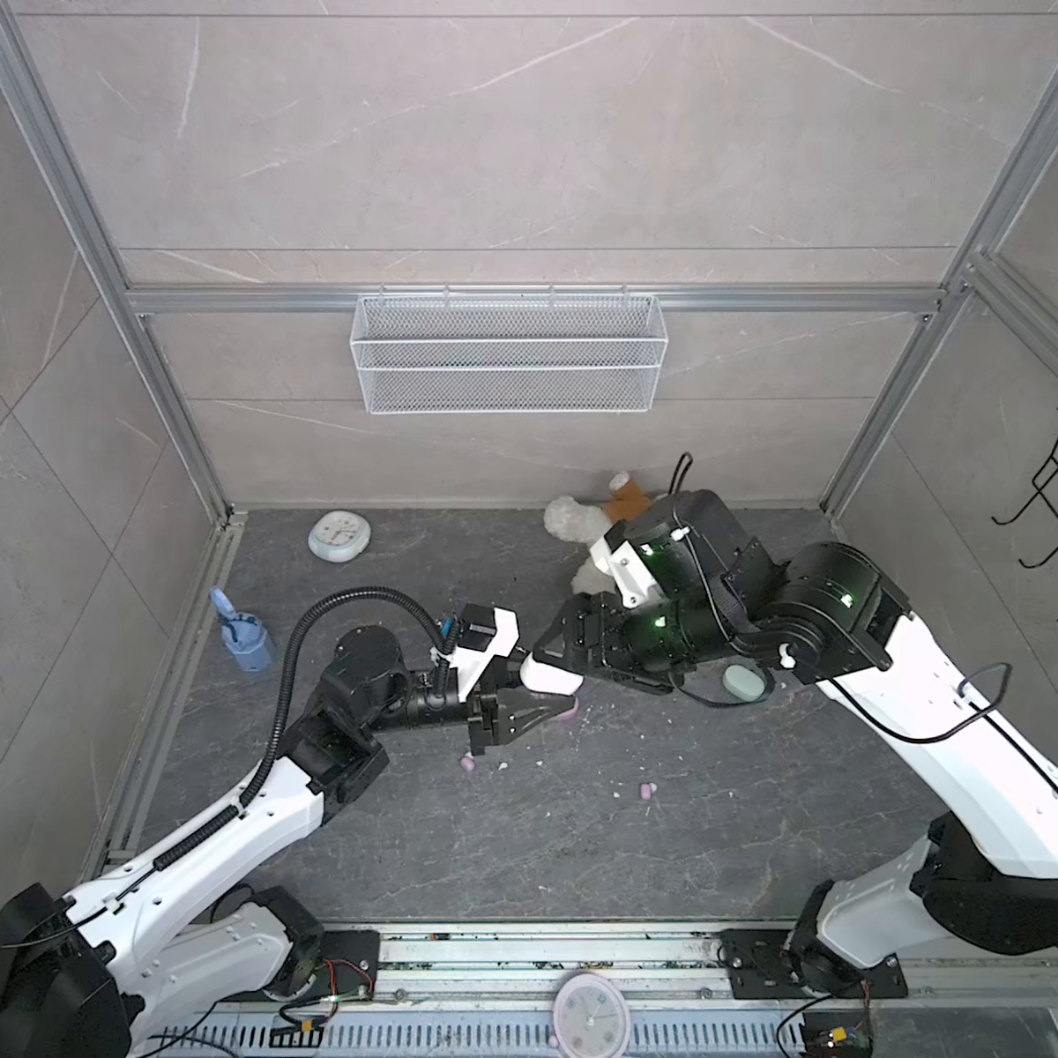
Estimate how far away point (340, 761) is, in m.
0.56
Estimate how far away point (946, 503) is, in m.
0.99
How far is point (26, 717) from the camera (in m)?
0.77
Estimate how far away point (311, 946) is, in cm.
65.9
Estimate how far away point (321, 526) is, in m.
1.17
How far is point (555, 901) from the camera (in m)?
0.80
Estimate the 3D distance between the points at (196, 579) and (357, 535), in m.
0.32
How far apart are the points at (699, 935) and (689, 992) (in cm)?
6.4
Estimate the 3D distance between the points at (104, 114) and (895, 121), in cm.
95.6
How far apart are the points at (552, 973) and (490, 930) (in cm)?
8.6
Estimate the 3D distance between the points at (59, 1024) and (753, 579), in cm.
51.5
